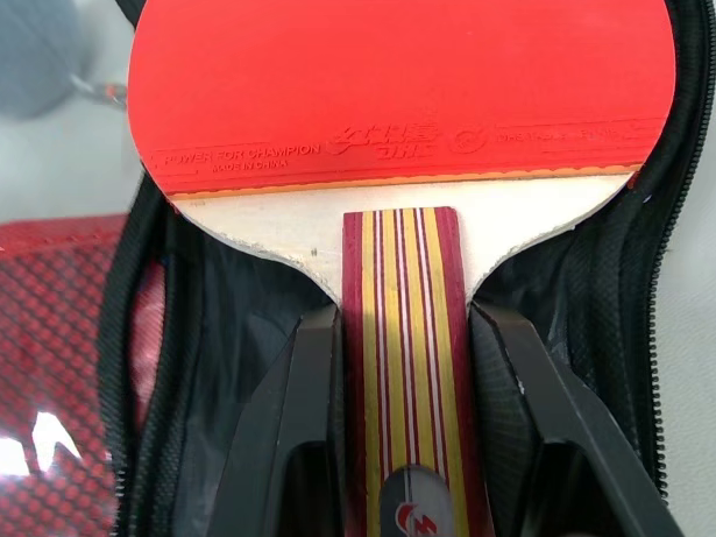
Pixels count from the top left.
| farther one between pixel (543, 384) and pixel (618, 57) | Pixel (618, 57) |
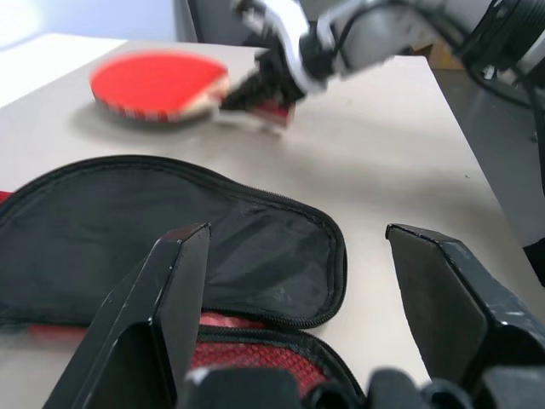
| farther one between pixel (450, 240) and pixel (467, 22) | Pixel (467, 22) |
